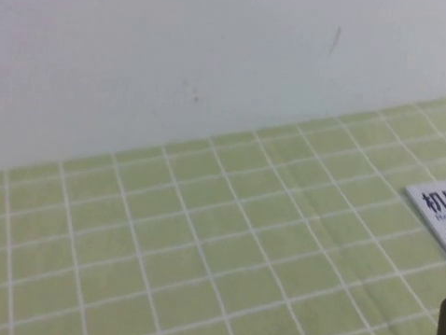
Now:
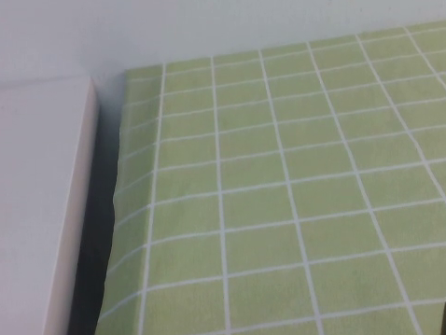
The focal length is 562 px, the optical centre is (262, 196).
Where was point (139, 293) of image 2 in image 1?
out of view
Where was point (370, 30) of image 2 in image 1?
[178, 141]
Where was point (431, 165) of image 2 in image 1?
[231, 321]
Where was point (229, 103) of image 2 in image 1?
[24, 239]
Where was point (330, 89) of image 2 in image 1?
[136, 219]
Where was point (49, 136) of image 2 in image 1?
out of view
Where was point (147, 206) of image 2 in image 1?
out of view
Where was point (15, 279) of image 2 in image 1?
out of view
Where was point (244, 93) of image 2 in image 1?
[43, 225]
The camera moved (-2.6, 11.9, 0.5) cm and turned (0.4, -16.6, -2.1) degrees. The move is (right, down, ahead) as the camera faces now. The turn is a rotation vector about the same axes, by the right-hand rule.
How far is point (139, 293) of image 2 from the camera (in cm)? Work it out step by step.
Same point in image 1: out of view, so can't triangulate
Estimated depth: about 34.1 cm
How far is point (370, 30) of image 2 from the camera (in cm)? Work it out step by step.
Same point in image 1: (178, 141)
Lens distortion: small
With the camera's turn undone = (178, 141) rotated by (-0.4, 16.6, 2.1) degrees = (344, 145)
Parallax in y = 145 - 30 = 115 px
Pixels from centre = 145 - 196 = -51 px
Depth = (focal length * move down - pixels from centre * move ahead) / parallax = (562 * 11.9 - (-51) * 0.5) / 115 = (6687.8 - (-25.5)) / 115 = 6713.3 / 115 = 58.4 cm
